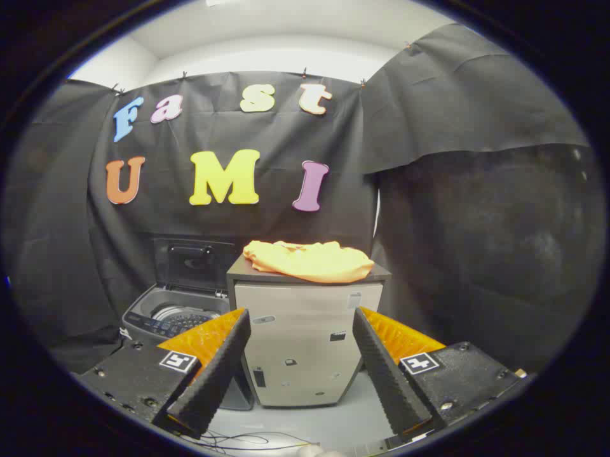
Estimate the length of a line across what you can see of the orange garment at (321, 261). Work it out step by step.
Physical size ≈ 29.6 cm
Endpoints: (248, 261), (374, 262)
Apparent size = sqrt((374 - 248)^2 + (262 - 261)^2) = 126 px
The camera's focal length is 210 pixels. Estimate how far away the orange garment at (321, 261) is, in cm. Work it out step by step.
Distance from the camera = focal length * physical size / apparent size = 210 * 29.6 / 126 = 49.3 cm
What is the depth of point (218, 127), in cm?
86.6
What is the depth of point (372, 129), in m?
0.888
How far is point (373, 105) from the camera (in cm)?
82.6
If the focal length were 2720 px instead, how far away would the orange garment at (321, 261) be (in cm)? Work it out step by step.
Distance from the camera = focal length * physical size / apparent size = 2720 * 29.6 / 126 = 639.0 cm
